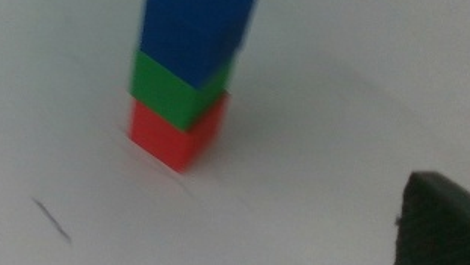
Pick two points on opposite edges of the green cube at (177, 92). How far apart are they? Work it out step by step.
Actual span ≈ 6.2 cm
Endpoints: (130, 89), (219, 95)
Span in pixels = √((219 - 130)² + (95 - 89)²) = 89 px
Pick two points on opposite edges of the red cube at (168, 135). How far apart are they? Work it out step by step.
Actual span ≈ 6.4 cm
Endpoints: (132, 138), (218, 131)
Span in pixels = √((218 - 132)² + (138 - 131)²) = 86 px
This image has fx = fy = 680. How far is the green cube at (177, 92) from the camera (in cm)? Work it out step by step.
Distance = focal length × actual span / span in pixels = 680 × 6.2 / 89 = 47.4 cm
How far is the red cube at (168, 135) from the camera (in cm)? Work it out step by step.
Distance = focal length × actual span / span in pixels = 680 × 6.4 / 86 = 50.6 cm
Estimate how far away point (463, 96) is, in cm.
58.6
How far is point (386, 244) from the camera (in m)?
0.477
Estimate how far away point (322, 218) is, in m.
0.483
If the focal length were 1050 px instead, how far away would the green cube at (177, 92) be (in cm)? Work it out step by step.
Distance = focal length × actual span / span in pixels = 1050 × 6.2 / 89 = 73.1 cm
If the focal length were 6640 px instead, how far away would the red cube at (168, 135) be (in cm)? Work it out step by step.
Distance = focal length × actual span / span in pixels = 6640 × 6.4 / 86 = 494.1 cm
